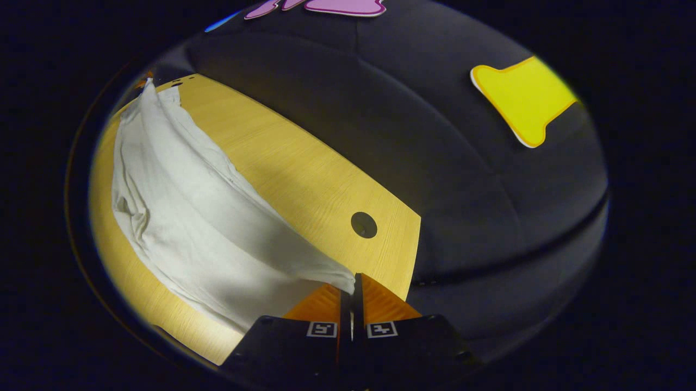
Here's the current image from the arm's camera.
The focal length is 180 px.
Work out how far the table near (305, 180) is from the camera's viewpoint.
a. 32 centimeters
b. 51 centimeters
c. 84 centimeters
a

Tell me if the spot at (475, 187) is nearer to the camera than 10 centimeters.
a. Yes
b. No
b

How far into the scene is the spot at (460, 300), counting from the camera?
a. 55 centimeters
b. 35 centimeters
b

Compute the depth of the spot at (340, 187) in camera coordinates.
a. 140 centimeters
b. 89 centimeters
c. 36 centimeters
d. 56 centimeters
c

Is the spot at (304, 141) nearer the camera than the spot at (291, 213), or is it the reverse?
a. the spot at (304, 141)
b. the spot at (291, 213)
b

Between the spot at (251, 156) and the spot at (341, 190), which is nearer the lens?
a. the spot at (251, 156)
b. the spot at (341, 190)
a

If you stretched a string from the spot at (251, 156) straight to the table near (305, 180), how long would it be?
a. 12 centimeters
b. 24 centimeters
a

